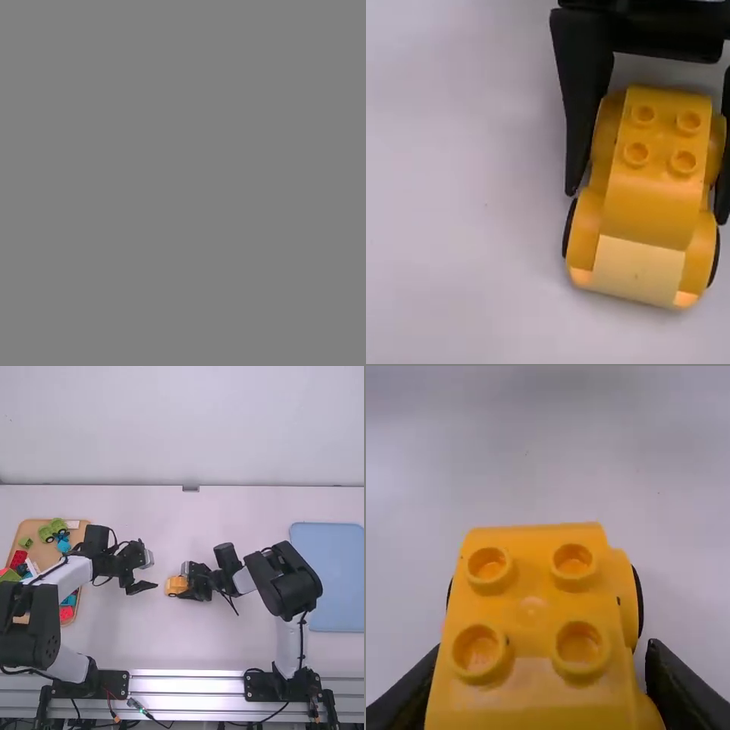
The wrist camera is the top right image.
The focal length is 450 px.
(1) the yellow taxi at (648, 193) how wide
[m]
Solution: I'd estimate 0.050 m.
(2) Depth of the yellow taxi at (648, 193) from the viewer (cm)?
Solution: Approximately 16.0 cm.
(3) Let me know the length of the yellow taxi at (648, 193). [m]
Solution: 0.085 m, roughly.
